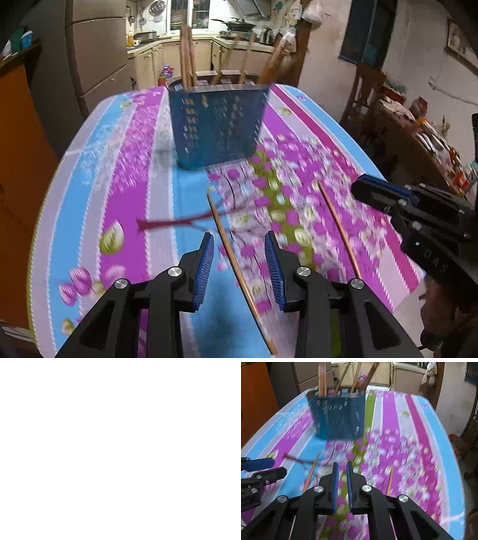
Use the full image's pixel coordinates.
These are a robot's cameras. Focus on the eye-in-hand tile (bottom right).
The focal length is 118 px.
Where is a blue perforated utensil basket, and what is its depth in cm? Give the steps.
Pixel: (340, 418)
Edges: (312, 416), (364, 416)
Size in the image = 364 − 312 = 52 px
Real size ≈ 13.9 cm
Depth = focal length × real size ÷ size in the image = 118 × 13.9 ÷ 52 = 31.5 cm
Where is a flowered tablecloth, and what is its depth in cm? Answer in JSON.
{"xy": [419, 435], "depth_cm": 32.9}
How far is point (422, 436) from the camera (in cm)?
32.4
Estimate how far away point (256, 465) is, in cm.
14.2
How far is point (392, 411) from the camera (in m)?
0.447
